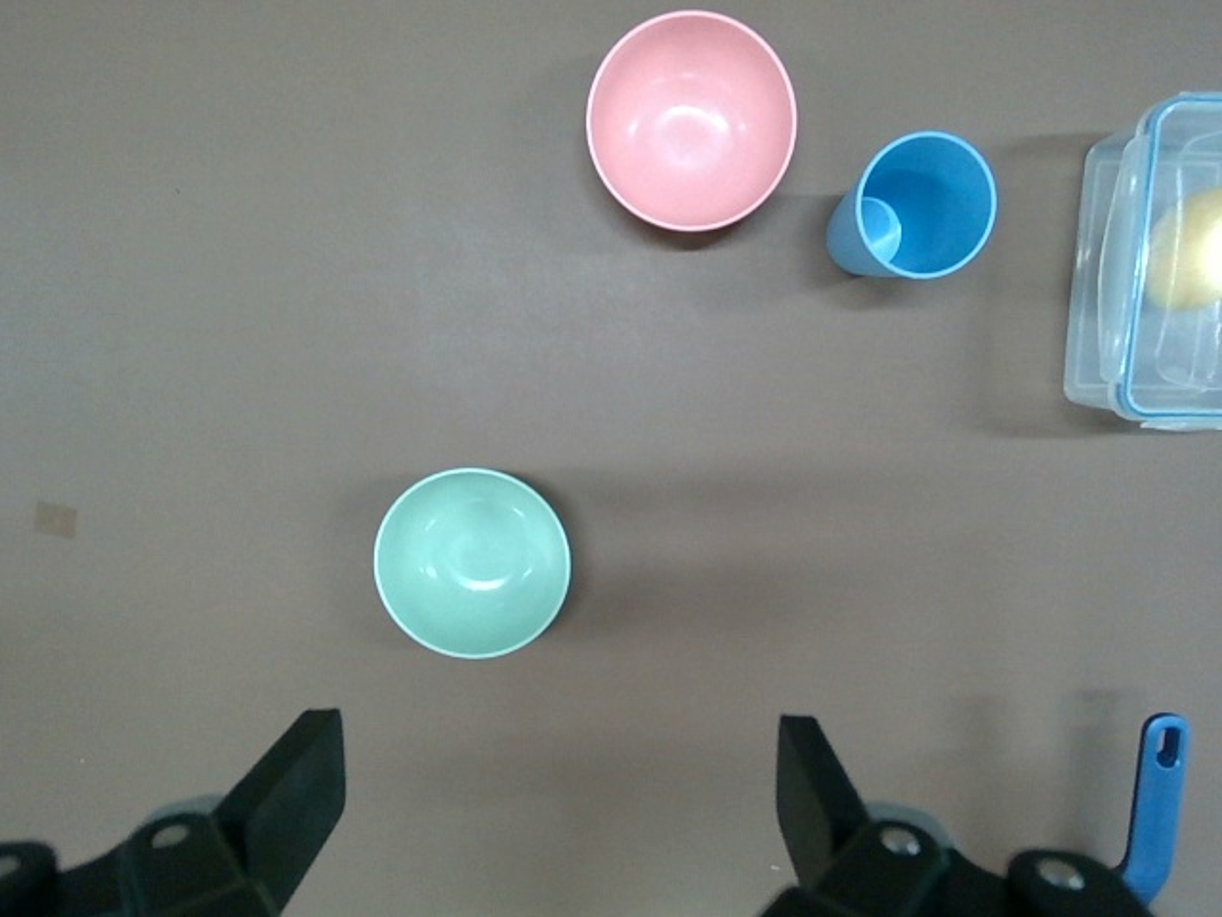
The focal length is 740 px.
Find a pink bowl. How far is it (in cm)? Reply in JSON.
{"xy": [694, 109], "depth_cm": 50.3}
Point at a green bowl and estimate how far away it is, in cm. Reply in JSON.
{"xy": [472, 562], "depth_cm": 55.5}
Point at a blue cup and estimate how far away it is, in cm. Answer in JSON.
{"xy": [919, 214], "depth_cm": 49.8}
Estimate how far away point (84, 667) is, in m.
0.567
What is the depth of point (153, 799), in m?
0.582
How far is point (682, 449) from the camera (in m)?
0.552
